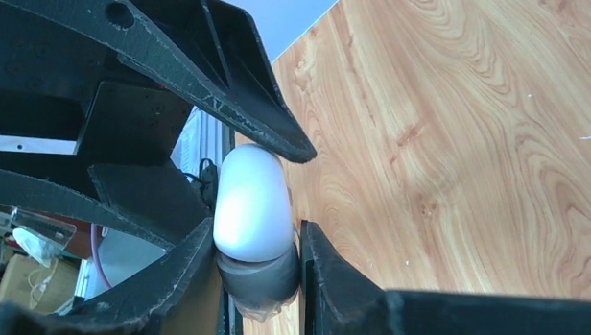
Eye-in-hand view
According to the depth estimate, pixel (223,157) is 73.2 cm from the camera.
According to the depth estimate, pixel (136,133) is 19.5 cm from the camera.
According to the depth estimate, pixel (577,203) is 31.5 cm from the camera.
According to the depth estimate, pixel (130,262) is 81.8 cm from the camera.
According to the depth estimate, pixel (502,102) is 39.3 cm from the camera.
